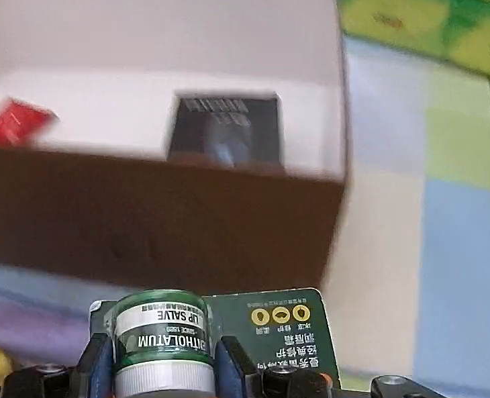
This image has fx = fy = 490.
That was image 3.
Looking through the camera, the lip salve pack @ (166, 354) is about 12.1cm away.
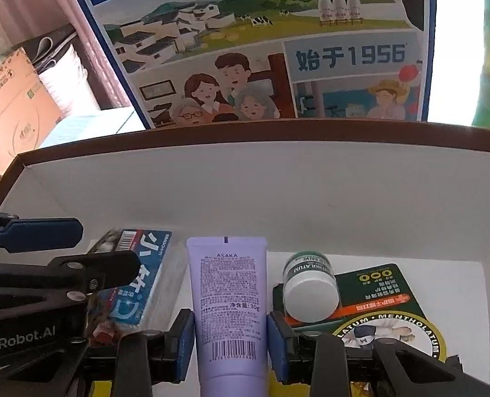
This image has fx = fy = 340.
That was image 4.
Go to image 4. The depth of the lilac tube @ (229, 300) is 13.5cm.
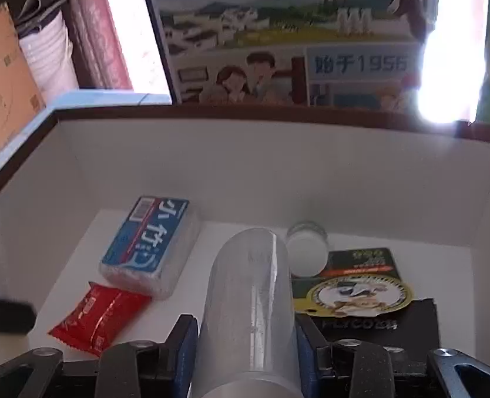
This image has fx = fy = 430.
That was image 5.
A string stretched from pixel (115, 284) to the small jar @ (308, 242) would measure 15.0cm.
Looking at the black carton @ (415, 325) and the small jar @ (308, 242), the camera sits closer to the black carton.
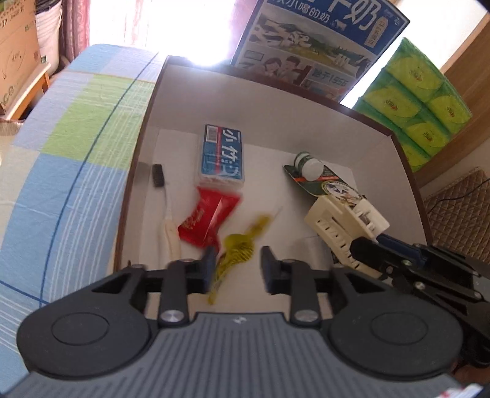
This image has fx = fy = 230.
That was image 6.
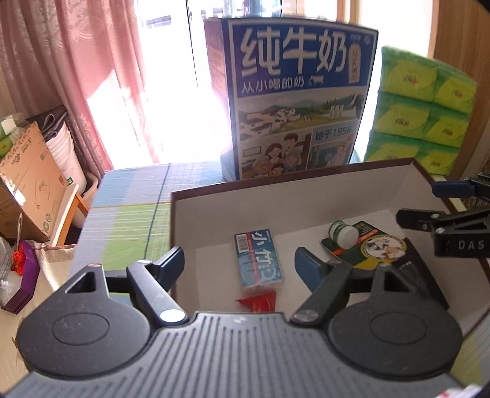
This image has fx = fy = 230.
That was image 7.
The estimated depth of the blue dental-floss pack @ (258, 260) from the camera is 27.2cm.
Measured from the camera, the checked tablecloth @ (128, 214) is 37.2cm away.
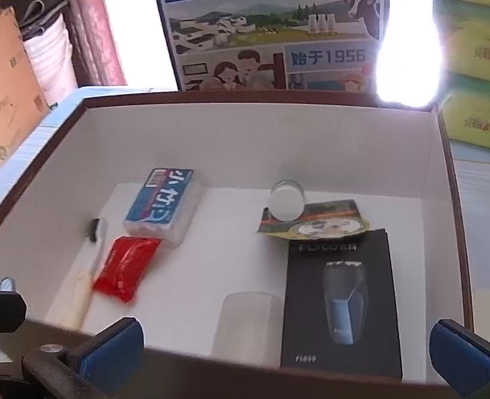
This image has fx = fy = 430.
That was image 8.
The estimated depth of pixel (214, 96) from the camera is 39.1cm.
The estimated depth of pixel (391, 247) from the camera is 37.6cm.
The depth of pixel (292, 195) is 38.5cm.
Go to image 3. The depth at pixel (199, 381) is 11.9cm.
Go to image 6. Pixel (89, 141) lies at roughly 24.4cm from the camera.
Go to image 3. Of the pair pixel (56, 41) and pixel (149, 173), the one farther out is pixel (56, 41).
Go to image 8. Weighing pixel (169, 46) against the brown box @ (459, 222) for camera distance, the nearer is the brown box @ (459, 222).
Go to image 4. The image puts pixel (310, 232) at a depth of 22.4cm.
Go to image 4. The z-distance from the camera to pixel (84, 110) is 131.0cm.
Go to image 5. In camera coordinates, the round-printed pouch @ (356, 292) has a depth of 26.0cm.
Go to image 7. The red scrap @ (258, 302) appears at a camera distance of 23.9cm.
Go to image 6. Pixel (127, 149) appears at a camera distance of 25.9cm.
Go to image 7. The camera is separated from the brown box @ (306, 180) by 26.1cm.
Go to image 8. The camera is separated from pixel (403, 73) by 45.7cm.
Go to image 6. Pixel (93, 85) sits 28.1cm from the camera.
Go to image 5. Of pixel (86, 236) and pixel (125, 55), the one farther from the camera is pixel (125, 55).
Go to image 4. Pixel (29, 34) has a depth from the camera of 131.8cm.
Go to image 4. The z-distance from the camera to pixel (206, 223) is 24.1cm.
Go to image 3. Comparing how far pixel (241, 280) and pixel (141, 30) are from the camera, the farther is pixel (141, 30).
